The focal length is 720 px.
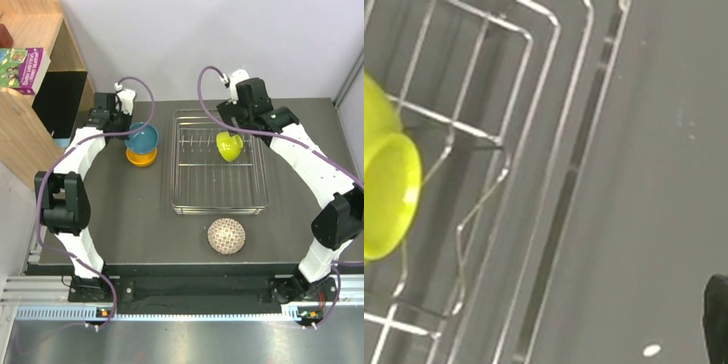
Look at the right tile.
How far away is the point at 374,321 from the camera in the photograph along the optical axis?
1.216ft

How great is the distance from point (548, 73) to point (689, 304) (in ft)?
0.56

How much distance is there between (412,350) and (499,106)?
0.14 meters

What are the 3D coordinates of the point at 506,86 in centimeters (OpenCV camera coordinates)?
(-2.3, -5.5, 41.3)

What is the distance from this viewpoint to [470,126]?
40.3 centimetres

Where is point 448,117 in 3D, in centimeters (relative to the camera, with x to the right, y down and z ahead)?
(-5.5, -3.6, 39.8)

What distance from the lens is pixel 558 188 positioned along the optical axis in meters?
0.42

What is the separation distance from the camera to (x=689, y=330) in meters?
0.45

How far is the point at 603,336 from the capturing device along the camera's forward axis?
16.88 inches

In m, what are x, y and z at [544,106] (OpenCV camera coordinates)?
(-0.001, -0.044, 0.422)

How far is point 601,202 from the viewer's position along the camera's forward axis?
434 mm

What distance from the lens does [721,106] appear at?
0.47m

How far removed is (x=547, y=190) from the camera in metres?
0.42

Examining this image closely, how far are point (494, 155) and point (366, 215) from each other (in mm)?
139

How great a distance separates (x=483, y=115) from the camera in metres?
0.41
